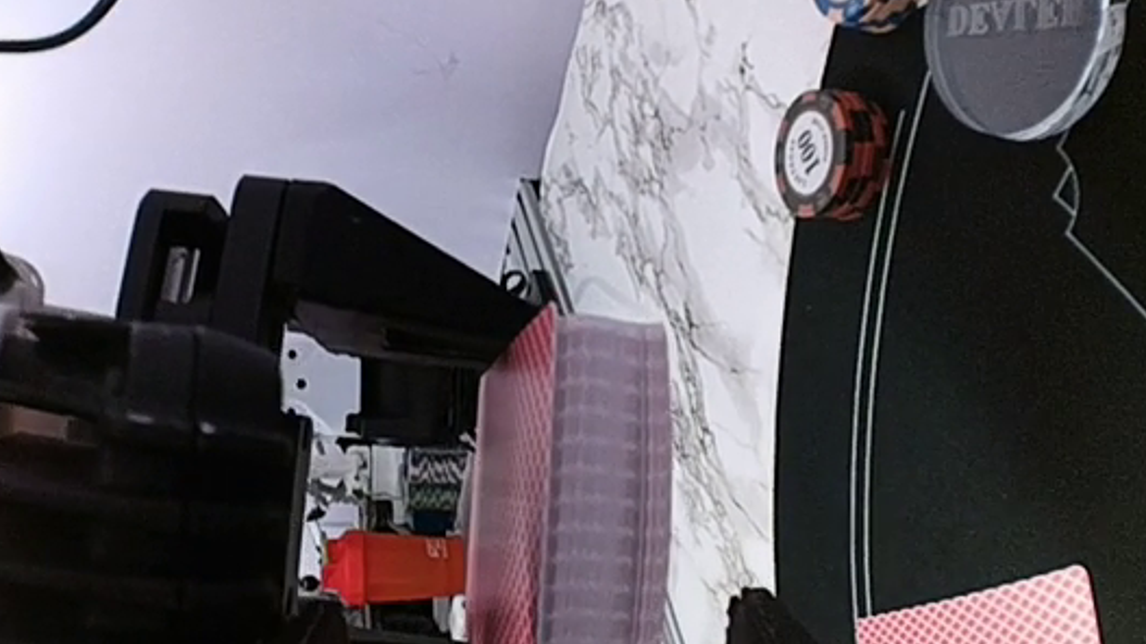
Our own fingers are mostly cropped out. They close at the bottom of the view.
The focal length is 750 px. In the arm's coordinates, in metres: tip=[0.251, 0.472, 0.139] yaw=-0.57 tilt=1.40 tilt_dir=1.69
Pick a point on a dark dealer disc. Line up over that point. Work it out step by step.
Dark dealer disc: pixel (1025, 11)
Going straight down, the gripper lands at: (1086, 546)
Gap right in the image ≈ 0.028 m, ignoring height (the point only appears left of the landing spot because of the viewpoint)
Gap up in the image ≈ 0.119 m
Image right, in the arm's axes = (cos(yaw), sin(yaw)) = (cos(-0.57), sin(-0.57)) = (0.842, -0.540)
Image up, in the arm's axes = (-sin(yaw), cos(yaw)) = (0.540, 0.842)
Move = gap right × image right + gap up × image up = 0.028 × (0.842, -0.540) + 0.119 × (0.540, 0.842) = (0.088, 0.085) m
Target = tip + move = (0.251, 0.472) + (0.088, 0.085) = (0.339, 0.557) m
Length of the move = √(0.088² + 0.085²) = 0.122 m
Lined up to begin with (within 0.02 m)? 0.122 ≥ 0.02, so no
